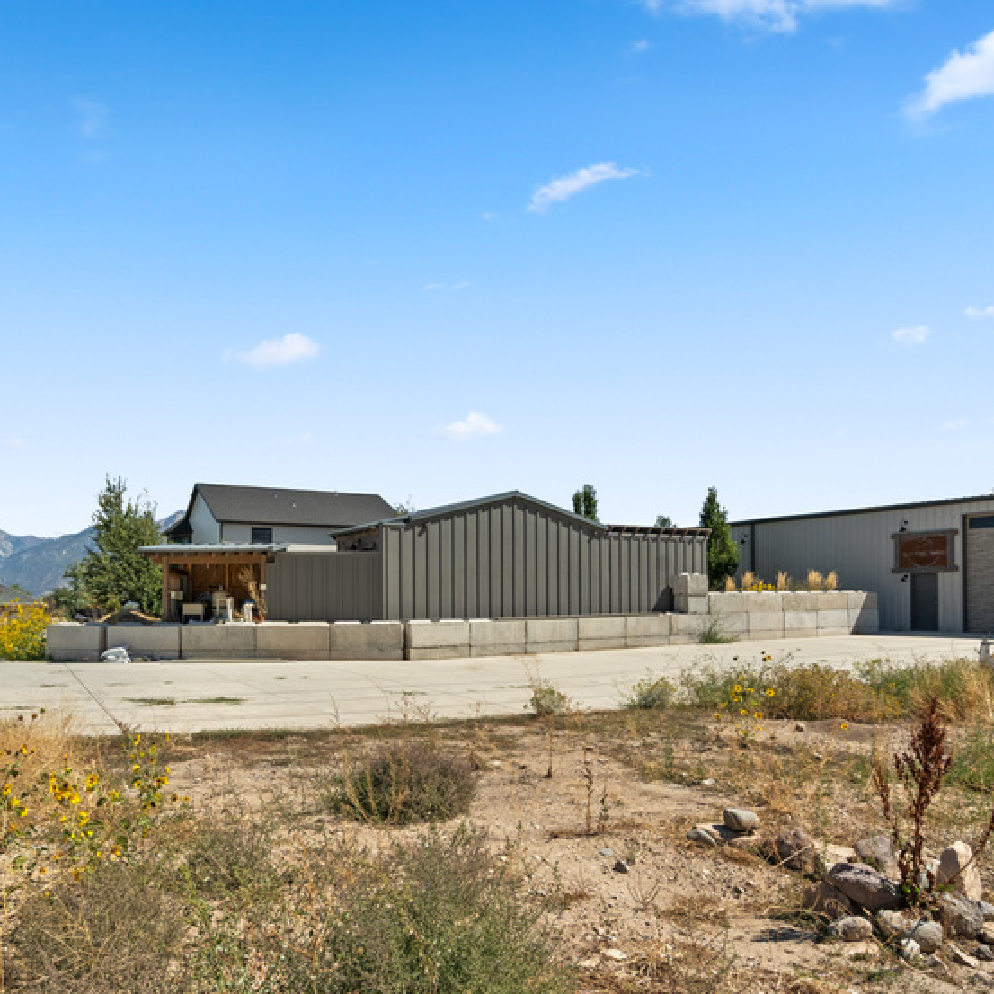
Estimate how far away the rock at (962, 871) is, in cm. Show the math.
Edges: (962, 841), (962, 895)
Actual size ≈ 26.3 cm
Apparent size = 895 - 841 = 54 px
Focal length ≈ 720 px
Distance from the camera = focal length · actual size / apparent size = 720 · 26.3 / 54 = 350.7 cm
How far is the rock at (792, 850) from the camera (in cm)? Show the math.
Edges: (759, 851), (817, 851)
Actual size ≈ 29.3 cm
Apparent size = 817 - 759 = 58 px
Distance from the camera = focal length · actual size / apparent size = 720 · 29.3 / 58 = 363.7 cm
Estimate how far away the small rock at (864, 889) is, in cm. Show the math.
Edges: (830, 868), (900, 906)
Actual size ≈ 35.0 cm
Apparent size = √((900 - 830)² + (906 - 868)²) = 80 px
Distance from the camera = focal length · actual size / apparent size = 720 · 35.0 / 80 = 315.0 cm
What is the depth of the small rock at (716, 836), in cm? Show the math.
Edges: (690, 828), (746, 837)
Actual size ≈ 34.7 cm
Apparent size = √((746 - 690)² + (837 - 828)²) = 57 px
Distance from the camera = focal length · actual size / apparent size = 720 · 34.7 / 57 = 438.3 cm
